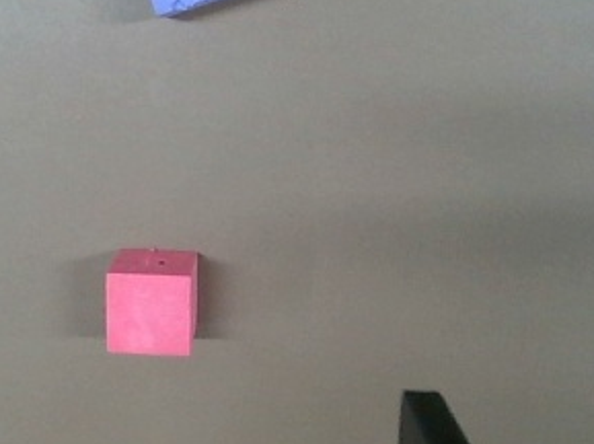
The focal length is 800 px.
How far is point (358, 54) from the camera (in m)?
0.584
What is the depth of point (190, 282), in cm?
55.5
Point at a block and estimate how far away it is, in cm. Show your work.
Position in the image: (149, 280)
Edge pixels: (153, 249), (153, 354)
Apparent span = 354 - 249 = 105 px
Physical span ≈ 7.7 cm
Distance = focal length × physical span / apparent span = 800 × 7.7 / 105 = 58.7 cm
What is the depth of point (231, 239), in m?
0.606
